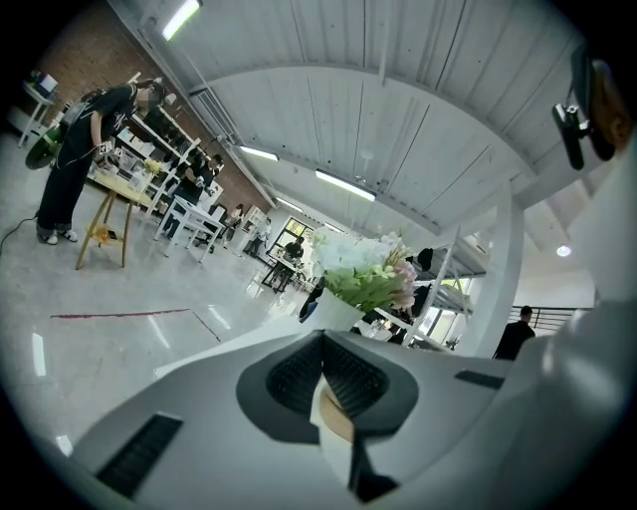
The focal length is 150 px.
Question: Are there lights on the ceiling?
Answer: Yes, several lights are on the ceiling.

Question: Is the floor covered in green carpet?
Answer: No, it's a shiny, pale floor.

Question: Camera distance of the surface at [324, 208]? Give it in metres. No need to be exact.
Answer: 4.6

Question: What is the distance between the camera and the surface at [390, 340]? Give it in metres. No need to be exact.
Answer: 1.1

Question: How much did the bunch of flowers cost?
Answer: Can't tell from the photo.

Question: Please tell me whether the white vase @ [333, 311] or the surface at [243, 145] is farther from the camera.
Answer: surface at [243, 145]

